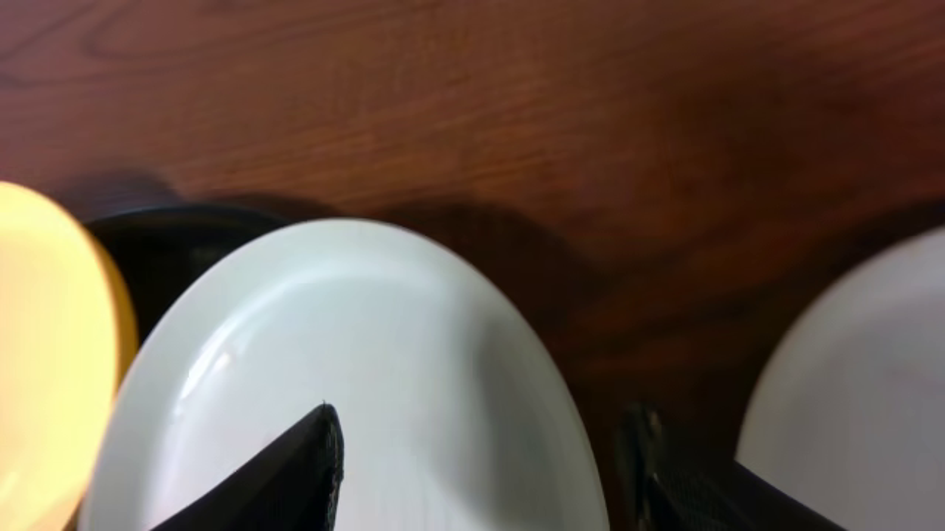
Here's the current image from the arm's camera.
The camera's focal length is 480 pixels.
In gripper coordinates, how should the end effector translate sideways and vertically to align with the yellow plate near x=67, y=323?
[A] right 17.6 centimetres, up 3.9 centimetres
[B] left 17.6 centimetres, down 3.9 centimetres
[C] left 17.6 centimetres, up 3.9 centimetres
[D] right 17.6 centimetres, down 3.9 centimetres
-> B
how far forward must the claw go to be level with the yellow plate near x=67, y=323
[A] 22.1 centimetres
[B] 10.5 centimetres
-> B
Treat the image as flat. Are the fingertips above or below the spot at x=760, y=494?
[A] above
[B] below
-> A
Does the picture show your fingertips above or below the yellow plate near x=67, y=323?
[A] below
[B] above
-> A
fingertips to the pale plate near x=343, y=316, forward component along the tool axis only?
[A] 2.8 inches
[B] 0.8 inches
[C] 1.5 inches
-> A
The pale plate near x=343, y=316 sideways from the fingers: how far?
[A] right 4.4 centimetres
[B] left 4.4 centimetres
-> B
